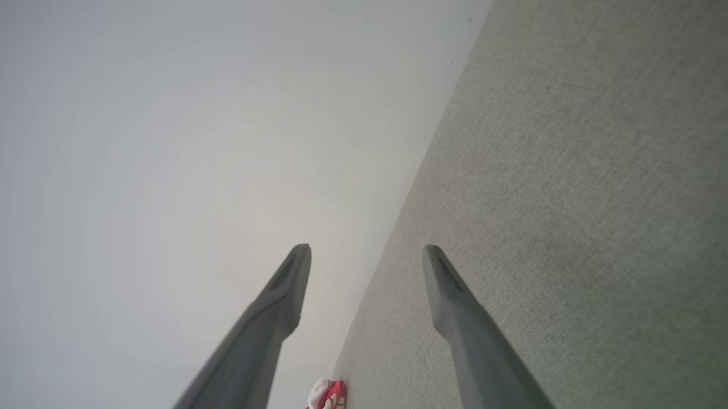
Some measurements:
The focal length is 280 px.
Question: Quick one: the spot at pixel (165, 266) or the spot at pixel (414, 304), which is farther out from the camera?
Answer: the spot at pixel (165, 266)

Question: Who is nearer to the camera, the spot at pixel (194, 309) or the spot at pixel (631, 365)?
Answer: the spot at pixel (631, 365)

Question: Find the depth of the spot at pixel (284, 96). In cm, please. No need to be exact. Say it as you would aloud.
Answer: forty-seven centimetres

